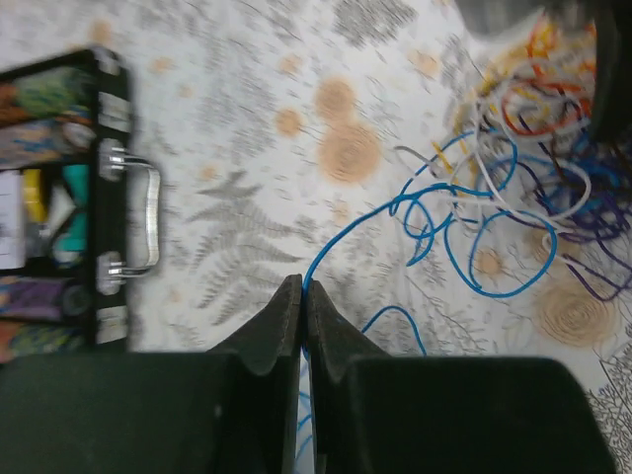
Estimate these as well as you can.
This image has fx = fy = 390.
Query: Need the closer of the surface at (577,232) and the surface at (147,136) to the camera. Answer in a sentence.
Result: The surface at (577,232) is closer to the camera.
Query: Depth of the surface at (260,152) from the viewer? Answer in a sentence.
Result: That's 30.3 centimeters.
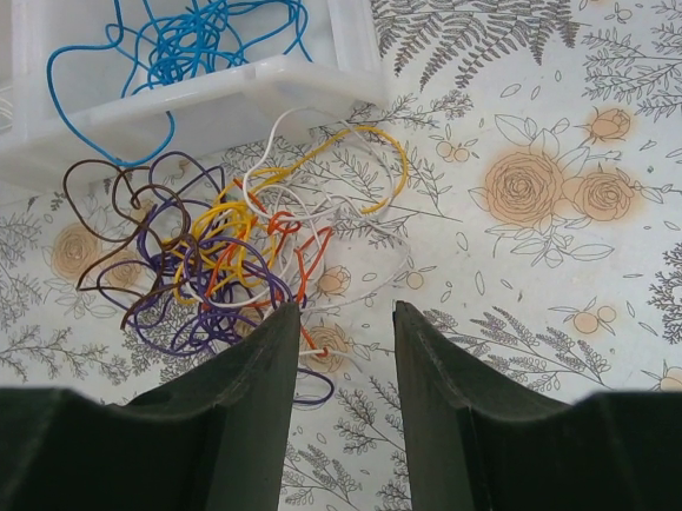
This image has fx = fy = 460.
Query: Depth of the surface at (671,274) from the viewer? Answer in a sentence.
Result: That's 22.4 centimeters.
